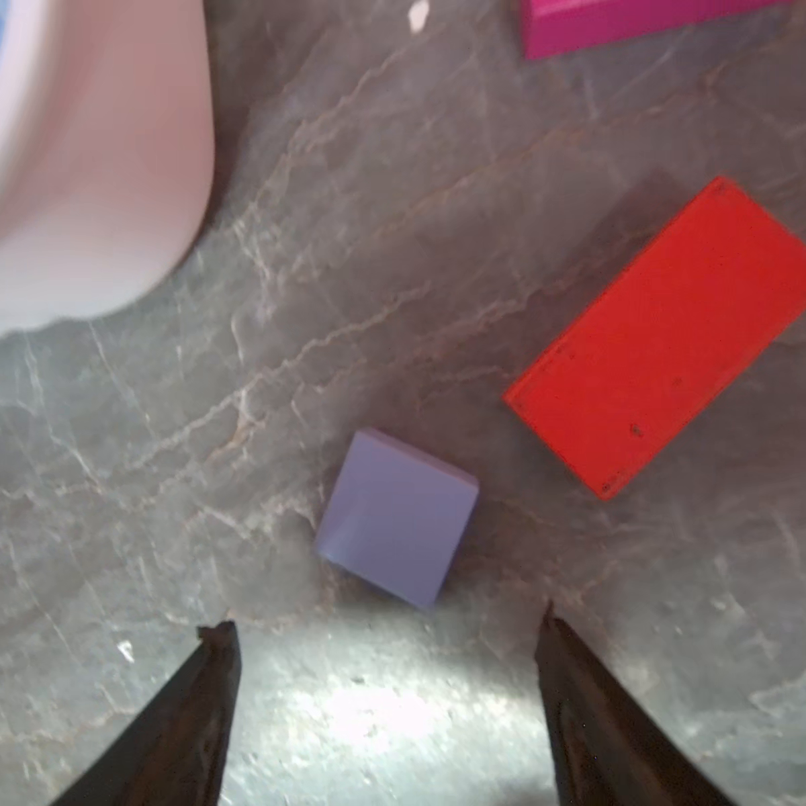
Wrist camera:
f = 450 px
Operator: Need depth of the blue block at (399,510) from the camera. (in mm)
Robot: Roughly 102 mm from the viewpoint.
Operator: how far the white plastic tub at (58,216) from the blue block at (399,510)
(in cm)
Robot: 8.4 cm
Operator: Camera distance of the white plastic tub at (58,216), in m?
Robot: 0.078 m.
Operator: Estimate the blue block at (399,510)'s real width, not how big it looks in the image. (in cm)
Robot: Looks like 3.0 cm.
